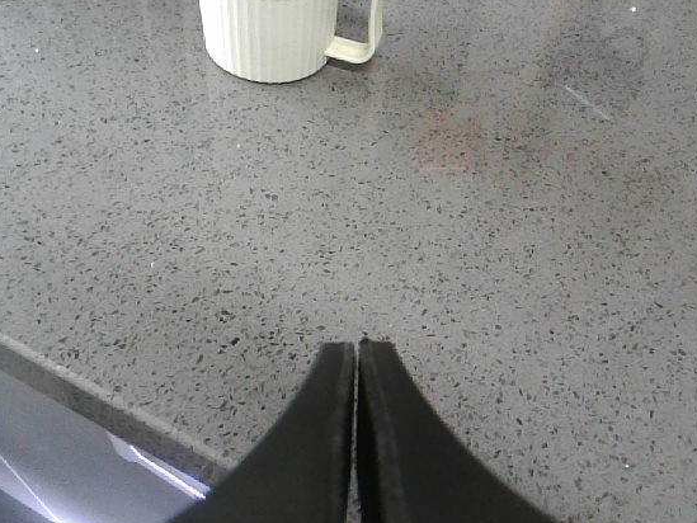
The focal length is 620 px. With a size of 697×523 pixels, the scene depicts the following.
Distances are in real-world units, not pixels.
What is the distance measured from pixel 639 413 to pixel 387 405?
0.197 metres

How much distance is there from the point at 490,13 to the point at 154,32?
22.5cm

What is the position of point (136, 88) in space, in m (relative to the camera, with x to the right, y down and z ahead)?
(-0.115, -0.094, 0.339)

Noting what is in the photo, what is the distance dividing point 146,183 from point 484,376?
0.586ft

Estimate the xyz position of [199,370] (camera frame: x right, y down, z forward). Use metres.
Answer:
(-0.057, 0.042, 0.244)

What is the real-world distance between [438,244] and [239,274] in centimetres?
9.3

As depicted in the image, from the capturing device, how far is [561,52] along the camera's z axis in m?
0.408

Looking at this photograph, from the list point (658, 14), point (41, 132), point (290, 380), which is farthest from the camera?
point (658, 14)

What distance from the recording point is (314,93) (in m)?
0.354

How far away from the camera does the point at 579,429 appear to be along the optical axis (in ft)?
0.793

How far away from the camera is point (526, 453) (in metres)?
0.234

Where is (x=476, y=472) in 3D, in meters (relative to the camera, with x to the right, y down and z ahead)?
(0.015, 0.024, 0.074)

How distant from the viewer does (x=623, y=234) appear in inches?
12.19

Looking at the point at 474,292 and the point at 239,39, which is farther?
the point at 239,39

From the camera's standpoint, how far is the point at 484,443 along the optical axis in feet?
0.768

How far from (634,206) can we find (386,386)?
0.895 feet

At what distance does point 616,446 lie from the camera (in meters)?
0.239

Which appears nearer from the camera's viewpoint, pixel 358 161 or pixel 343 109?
pixel 358 161

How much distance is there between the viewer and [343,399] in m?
0.091

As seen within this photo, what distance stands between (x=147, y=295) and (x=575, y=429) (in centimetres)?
17.8

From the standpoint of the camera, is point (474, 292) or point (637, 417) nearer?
point (637, 417)

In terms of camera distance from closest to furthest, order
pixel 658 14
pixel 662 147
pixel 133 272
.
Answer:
1. pixel 133 272
2. pixel 662 147
3. pixel 658 14

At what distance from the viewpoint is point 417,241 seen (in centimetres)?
29.3
